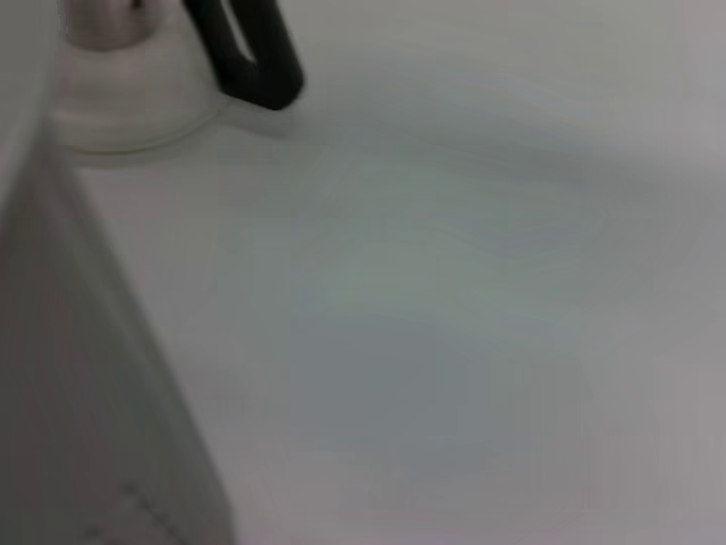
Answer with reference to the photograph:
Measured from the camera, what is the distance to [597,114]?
347 millimetres

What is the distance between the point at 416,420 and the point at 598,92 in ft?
0.67

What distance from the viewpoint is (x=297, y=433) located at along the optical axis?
258 mm

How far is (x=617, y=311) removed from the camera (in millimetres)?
284

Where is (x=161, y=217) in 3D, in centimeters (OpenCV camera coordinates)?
(-8.8, -2.7, 31.6)

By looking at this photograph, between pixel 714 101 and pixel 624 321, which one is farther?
pixel 714 101

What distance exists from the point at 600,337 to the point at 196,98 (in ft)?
0.74

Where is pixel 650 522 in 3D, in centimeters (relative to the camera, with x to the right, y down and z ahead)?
(9.9, 8.3, 23.6)

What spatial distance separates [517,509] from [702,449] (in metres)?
0.07

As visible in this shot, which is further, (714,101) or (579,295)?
(714,101)

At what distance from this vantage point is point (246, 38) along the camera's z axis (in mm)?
295

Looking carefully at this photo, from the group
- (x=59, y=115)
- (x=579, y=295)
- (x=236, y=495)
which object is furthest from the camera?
(x=59, y=115)

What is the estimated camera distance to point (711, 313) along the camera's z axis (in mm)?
282

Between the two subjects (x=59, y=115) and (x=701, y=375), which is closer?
(x=701, y=375)

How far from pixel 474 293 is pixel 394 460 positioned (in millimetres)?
80

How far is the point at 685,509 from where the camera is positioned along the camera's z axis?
0.24 m

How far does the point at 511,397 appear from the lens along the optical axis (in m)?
0.26

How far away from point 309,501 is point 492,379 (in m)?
0.08

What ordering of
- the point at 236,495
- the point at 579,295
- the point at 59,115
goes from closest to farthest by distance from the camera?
the point at 236,495
the point at 579,295
the point at 59,115

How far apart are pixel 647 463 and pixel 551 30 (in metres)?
0.24

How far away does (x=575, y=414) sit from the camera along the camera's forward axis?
0.26 m

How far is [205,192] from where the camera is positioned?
0.32 metres

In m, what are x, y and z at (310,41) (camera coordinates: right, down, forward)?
(-0.025, -0.130, 0.383)
